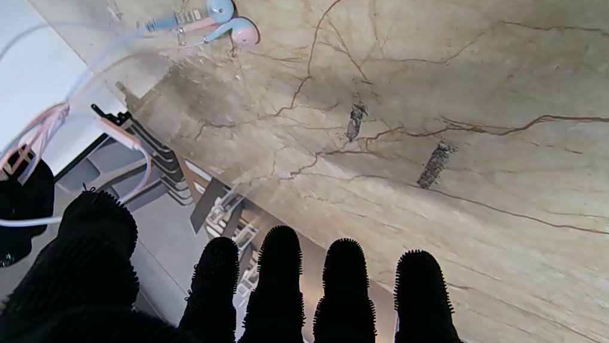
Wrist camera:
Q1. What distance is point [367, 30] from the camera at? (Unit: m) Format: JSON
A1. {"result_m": 0.156}

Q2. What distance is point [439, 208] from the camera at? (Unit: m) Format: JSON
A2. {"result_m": 0.229}

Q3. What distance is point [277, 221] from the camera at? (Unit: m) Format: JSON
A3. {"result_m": 0.621}

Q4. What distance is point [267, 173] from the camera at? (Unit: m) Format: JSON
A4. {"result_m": 0.433}

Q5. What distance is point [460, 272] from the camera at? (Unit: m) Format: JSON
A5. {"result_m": 0.283}

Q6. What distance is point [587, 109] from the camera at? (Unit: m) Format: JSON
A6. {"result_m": 0.123}

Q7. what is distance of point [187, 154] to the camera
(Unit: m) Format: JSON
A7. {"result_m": 0.738}

